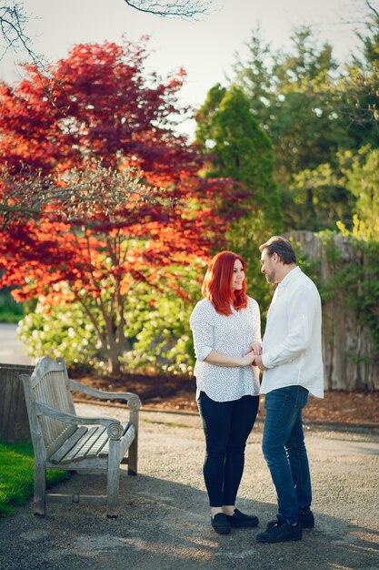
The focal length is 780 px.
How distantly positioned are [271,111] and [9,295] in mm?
13625

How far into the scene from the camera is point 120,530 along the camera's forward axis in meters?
5.55

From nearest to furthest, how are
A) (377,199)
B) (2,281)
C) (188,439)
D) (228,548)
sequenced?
(228,548) → (188,439) → (2,281) → (377,199)

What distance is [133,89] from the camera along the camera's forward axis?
1129 cm

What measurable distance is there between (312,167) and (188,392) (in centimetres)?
1953

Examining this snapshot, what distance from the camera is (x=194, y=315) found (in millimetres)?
5508

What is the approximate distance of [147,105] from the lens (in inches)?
447

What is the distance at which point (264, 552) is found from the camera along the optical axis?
201 inches

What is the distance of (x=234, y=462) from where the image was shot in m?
5.59

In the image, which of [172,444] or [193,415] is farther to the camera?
[193,415]

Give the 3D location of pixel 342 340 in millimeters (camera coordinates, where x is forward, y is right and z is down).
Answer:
(12211, 2388, 874)

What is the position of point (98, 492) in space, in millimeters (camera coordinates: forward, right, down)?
(6555, -763, 1736)

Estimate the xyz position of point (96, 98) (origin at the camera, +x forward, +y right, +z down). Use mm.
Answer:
(10930, -1298, -2602)

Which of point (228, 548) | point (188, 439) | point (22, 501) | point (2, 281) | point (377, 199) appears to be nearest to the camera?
point (228, 548)

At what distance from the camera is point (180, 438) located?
8.85 meters

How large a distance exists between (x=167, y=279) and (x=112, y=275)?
92cm

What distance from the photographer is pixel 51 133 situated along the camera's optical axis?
431 inches

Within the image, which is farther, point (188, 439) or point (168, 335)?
point (168, 335)

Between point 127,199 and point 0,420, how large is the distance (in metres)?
2.64

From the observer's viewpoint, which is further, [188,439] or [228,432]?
[188,439]

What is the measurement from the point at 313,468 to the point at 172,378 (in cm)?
568

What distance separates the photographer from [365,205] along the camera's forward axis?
15.3 meters

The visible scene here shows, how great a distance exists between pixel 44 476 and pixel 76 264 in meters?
6.34
